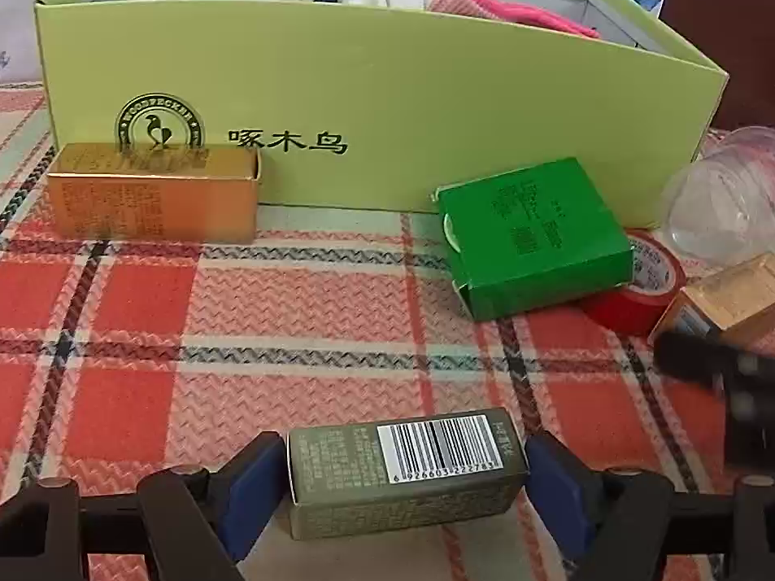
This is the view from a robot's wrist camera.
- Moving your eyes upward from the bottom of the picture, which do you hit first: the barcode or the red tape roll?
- the barcode
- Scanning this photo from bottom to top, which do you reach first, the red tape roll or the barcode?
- the barcode
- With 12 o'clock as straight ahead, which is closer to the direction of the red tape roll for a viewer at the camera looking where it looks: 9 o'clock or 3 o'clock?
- 3 o'clock
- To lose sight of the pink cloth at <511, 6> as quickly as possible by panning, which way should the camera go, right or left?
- left
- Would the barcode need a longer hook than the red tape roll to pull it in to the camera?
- no
